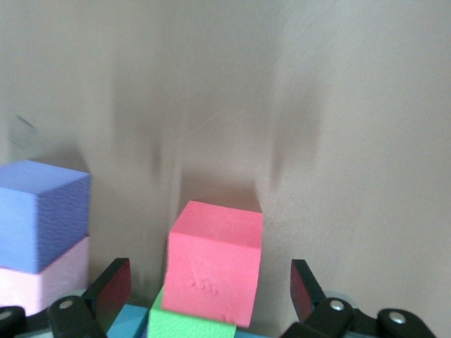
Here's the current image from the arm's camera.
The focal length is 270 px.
How far ahead of your fingertips is the blue block located at 44,197, counting only the way the gripper faces in mm?
Answer: 23 mm
How far off is the green block located at 166,324 from whoever took this picture?
A. 833 mm
B. 185 mm
C. 1767 mm
D. 393 mm
Answer: B.
Which way is the red block located at 215,241 from the hand, and how far along each of the hand's axes in mm?
Answer: 3 mm right, 18 mm up and 8 mm forward
Determine the vertical component, in the gripper camera image, of the blue block located at 44,197's offset from the gripper's pointing line.
A. 43 mm down
B. 43 mm up
Answer: B.
